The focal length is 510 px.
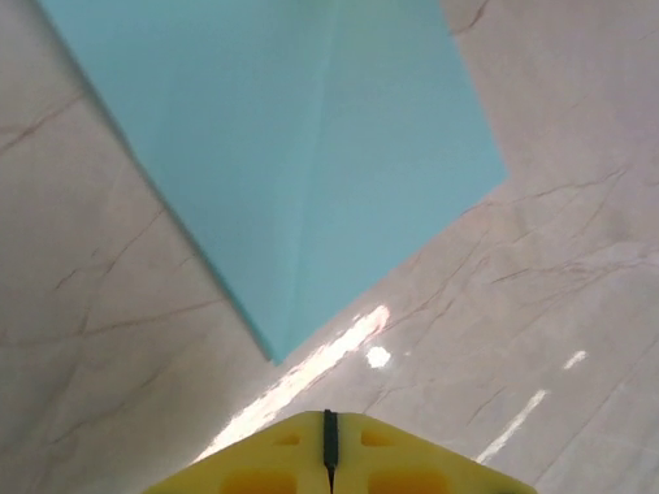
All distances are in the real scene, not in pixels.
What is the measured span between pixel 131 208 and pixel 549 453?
15.4cm

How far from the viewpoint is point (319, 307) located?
0.414 feet

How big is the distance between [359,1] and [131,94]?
64mm

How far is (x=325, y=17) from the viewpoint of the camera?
0.413 ft

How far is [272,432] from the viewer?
80mm

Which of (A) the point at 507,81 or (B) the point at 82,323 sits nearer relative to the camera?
(B) the point at 82,323

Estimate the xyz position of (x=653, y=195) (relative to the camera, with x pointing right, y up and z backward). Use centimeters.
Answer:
(12.8, 2.0, -20.1)

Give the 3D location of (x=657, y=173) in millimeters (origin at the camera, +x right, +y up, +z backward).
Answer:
(131, 29, -202)

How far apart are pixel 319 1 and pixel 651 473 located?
0.216 m

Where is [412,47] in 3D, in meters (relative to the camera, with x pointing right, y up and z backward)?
(0.023, 0.055, -0.140)

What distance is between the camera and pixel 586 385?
0.595ft

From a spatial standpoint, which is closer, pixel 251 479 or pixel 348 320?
pixel 251 479

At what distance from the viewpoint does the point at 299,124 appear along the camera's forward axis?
0.403 feet

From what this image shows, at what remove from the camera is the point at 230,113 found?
0.114 m

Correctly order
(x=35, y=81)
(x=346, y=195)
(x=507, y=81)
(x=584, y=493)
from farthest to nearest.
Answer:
(x=584, y=493), (x=507, y=81), (x=346, y=195), (x=35, y=81)

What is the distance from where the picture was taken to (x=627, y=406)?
0.194 m

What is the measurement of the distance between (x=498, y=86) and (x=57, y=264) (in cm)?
13.1

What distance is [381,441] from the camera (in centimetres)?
7.8

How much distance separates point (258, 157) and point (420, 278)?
0.057 m

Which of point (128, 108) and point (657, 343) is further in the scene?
point (657, 343)

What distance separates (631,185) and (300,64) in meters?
0.142

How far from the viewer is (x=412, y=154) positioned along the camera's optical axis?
0.460 feet

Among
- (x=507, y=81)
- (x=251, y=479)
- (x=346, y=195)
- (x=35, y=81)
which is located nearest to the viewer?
(x=251, y=479)
